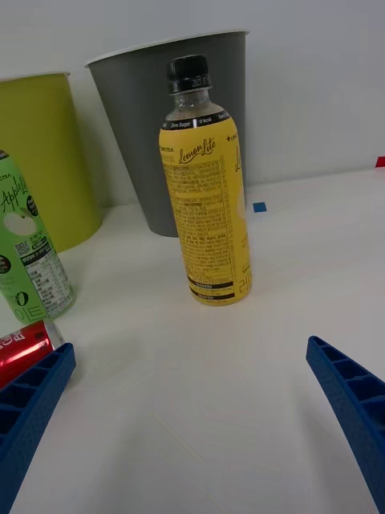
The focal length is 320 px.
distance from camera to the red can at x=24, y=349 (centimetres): 22.5
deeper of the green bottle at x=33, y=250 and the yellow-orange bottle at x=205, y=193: green bottle
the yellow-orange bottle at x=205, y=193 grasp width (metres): 0.061
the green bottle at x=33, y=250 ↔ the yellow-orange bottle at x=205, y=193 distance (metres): 0.171
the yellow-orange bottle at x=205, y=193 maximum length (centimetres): 20.5
